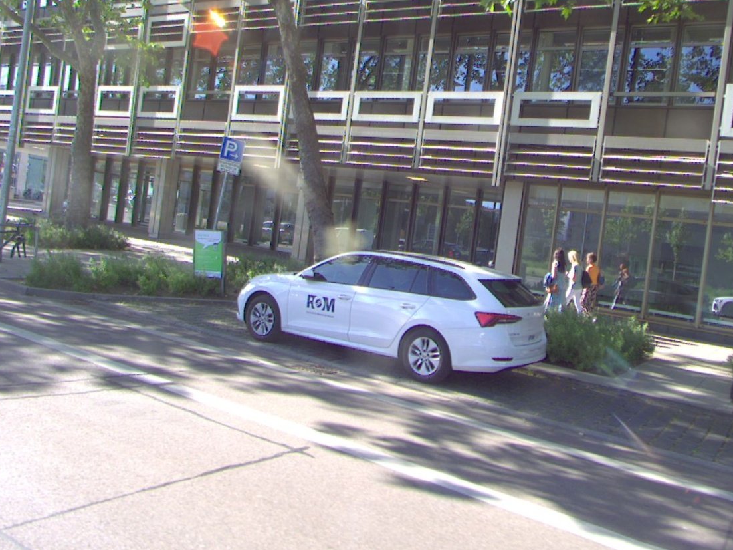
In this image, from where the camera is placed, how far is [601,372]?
9.24m

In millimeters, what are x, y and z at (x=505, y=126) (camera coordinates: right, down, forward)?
(3546, -3637, 16361)

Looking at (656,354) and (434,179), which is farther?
(434,179)

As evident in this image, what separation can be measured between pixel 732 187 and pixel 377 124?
33.8ft

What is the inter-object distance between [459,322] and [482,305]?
0.34 meters

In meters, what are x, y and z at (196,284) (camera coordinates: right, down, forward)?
(-3.14, 0.16, 12.52)

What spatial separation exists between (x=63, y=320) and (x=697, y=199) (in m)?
13.9

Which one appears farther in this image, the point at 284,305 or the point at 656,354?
the point at 656,354

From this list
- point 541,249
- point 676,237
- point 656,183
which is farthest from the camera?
point 676,237

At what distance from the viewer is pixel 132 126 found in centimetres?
2484

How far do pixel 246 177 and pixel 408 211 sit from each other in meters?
7.70

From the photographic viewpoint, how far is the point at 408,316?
8042 millimetres

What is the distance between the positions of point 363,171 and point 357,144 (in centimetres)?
178

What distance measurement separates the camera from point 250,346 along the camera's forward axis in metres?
9.22

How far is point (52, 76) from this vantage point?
32.5m

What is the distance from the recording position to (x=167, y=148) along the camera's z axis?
24.0m

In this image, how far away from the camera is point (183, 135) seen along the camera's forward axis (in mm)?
23401

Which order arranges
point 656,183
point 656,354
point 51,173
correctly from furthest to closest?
point 51,173 > point 656,183 > point 656,354

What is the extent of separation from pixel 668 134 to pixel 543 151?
2.96 m

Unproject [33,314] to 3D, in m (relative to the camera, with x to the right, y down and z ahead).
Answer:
(-4.48, 0.51, 9.30)

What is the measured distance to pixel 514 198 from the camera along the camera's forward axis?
57.0 feet

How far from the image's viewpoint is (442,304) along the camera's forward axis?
7835 millimetres

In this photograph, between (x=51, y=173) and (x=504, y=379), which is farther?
(x=51, y=173)
